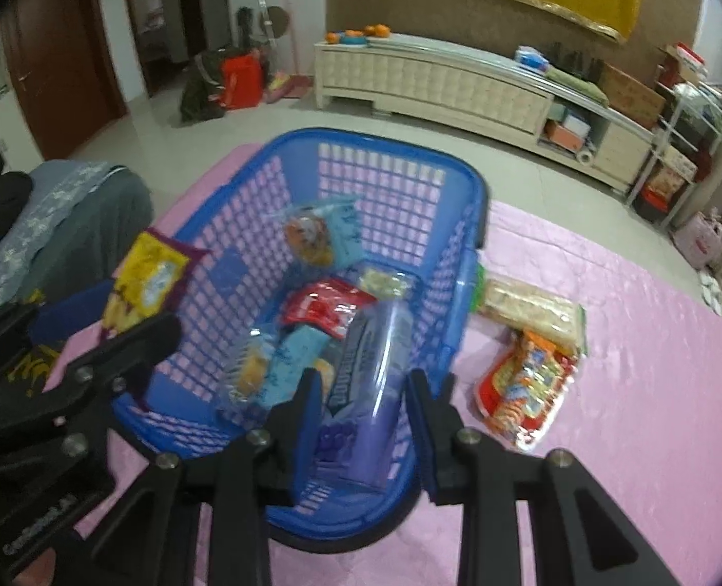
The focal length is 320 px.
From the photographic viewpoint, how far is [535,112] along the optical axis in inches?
43.12

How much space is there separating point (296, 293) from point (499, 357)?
0.192 metres

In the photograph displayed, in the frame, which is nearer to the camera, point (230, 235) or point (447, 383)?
point (447, 383)

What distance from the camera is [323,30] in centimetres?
134.6

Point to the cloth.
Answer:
(645, 359)

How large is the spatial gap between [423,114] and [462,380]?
1443 millimetres

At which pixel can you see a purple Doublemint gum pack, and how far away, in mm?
(363,389), 115 mm

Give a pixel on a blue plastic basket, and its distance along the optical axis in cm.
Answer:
[414, 154], 23.4 cm

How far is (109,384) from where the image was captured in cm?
7.0

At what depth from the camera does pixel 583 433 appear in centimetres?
22.2

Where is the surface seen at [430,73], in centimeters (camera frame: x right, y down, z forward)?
(31.0, -99.6, 114.2)

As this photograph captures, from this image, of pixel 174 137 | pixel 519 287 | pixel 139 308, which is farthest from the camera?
pixel 174 137

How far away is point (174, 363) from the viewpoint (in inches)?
7.47

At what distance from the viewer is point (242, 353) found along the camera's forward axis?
8.68 inches

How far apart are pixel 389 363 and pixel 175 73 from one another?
3.780m

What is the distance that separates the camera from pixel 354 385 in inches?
4.66

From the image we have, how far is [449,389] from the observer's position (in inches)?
5.13

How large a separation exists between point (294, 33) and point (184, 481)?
2.104m

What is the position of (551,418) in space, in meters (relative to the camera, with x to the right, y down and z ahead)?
(0.167, 0.109, 0.223)

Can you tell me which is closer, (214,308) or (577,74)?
(214,308)
